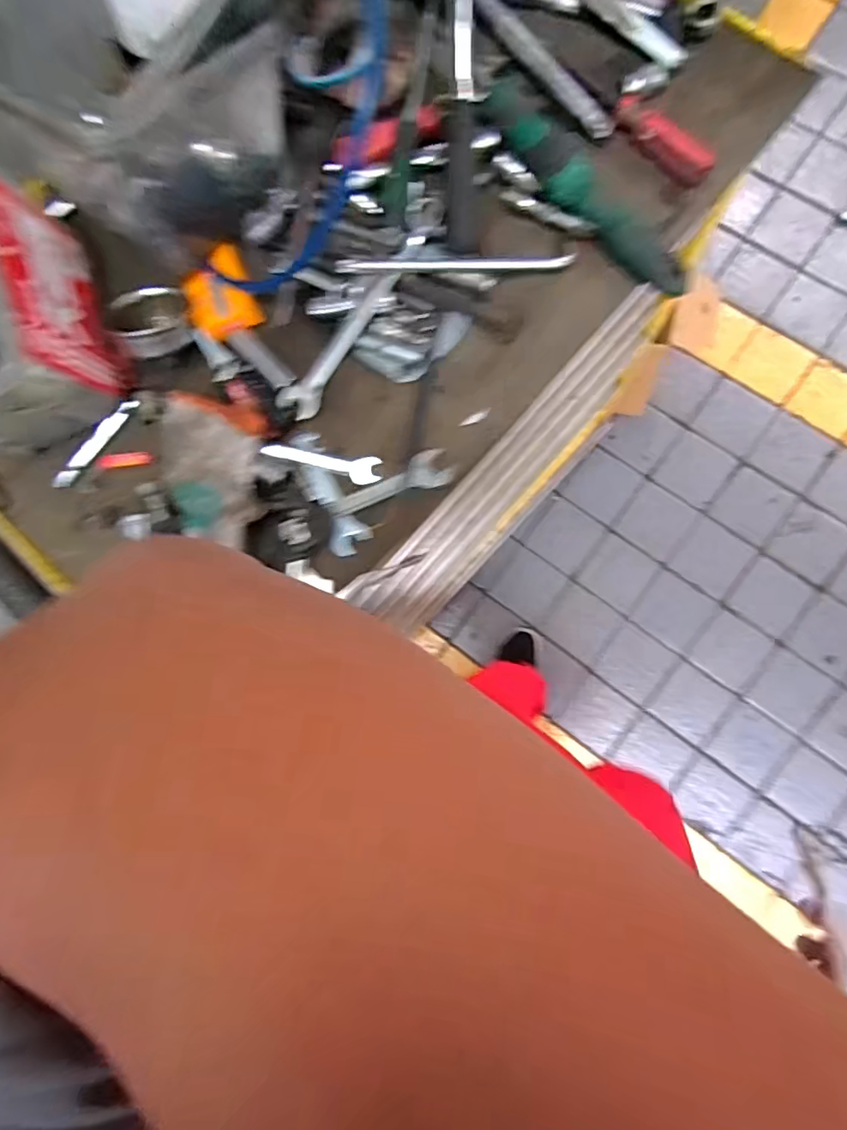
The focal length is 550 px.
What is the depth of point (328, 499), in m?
0.429
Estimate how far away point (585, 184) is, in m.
0.376
